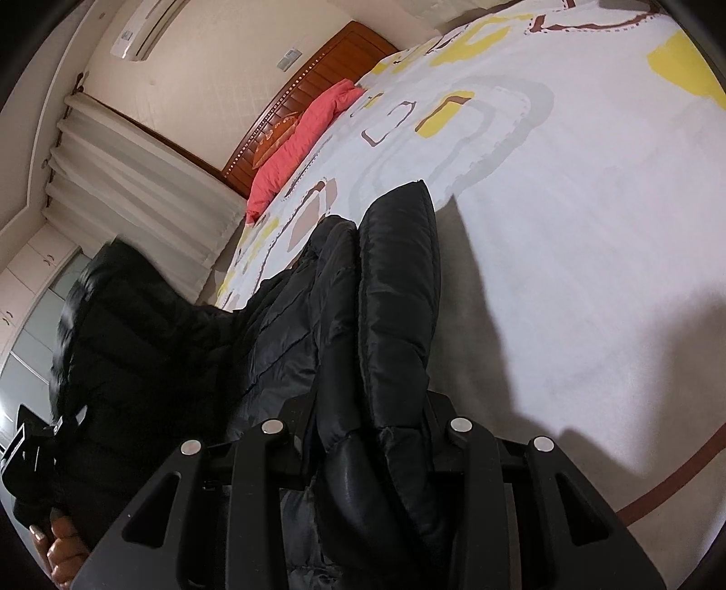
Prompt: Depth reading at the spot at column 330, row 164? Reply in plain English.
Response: About 50.7 centimeters from the camera.

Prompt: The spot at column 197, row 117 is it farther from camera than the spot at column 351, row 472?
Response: Yes.

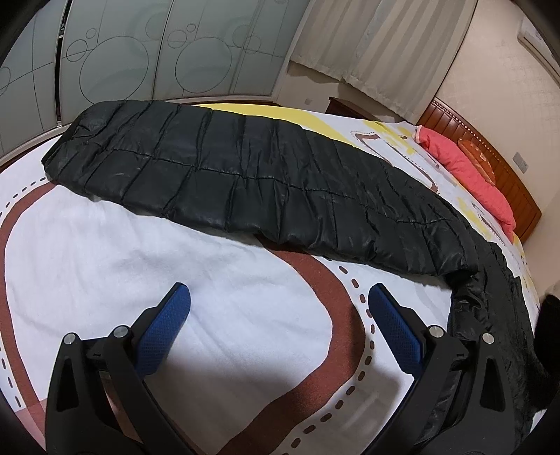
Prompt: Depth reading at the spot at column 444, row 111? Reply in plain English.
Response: About 110.5 centimeters from the camera.

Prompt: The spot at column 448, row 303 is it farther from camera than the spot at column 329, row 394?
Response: Yes.

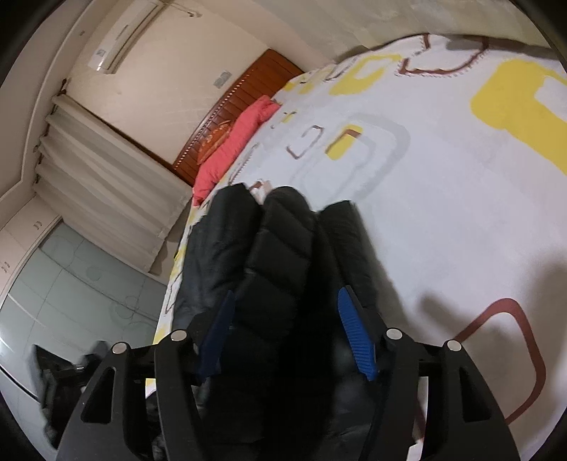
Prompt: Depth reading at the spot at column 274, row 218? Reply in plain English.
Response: About 16.2 centimeters from the camera.

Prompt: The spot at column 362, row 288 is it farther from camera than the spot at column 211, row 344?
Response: Yes.

